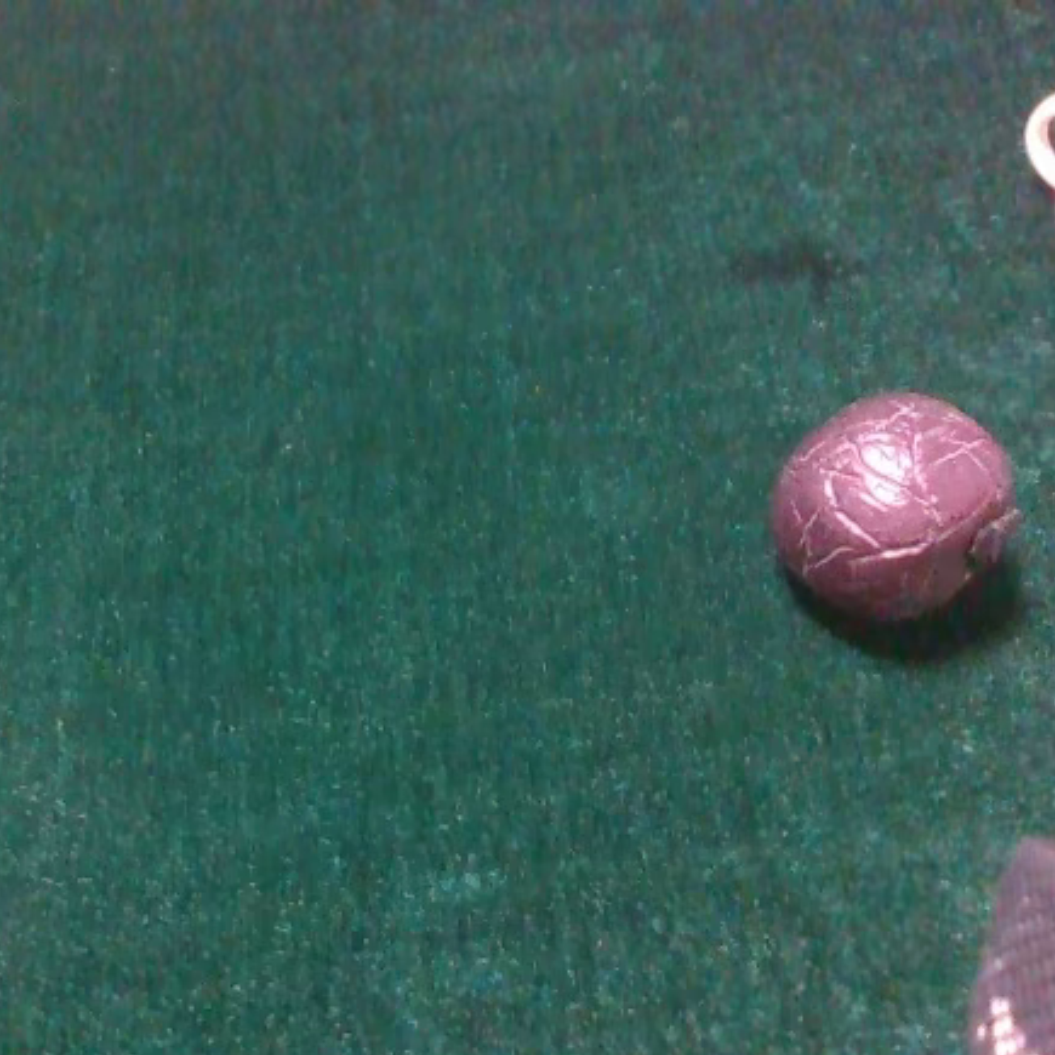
Q1. Is the breadth of the dark red ball at [893, 503] smaller than 4 centimeters? (yes/no)
A1. No

Q2. Range to the dark red ball at [893, 503], in cm? Round it.
A2. 38

